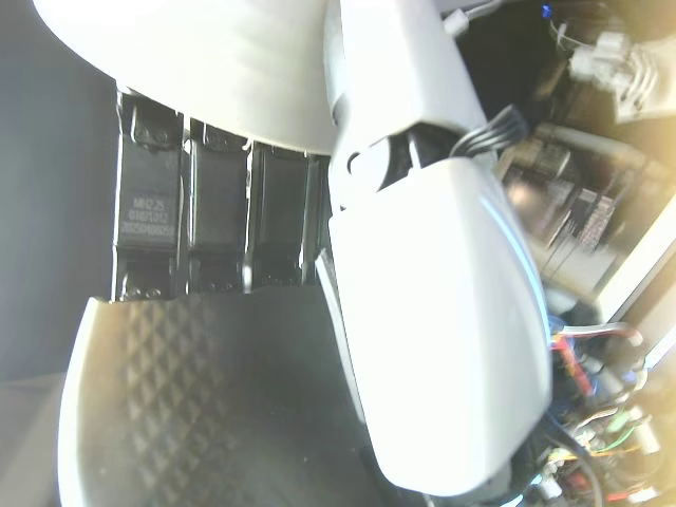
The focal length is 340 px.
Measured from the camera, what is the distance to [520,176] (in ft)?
8.258

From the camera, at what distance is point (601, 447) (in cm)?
31.1

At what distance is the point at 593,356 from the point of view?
32.7 cm

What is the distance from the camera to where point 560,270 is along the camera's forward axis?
6.344 feet

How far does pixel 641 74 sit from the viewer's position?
76.3 centimetres
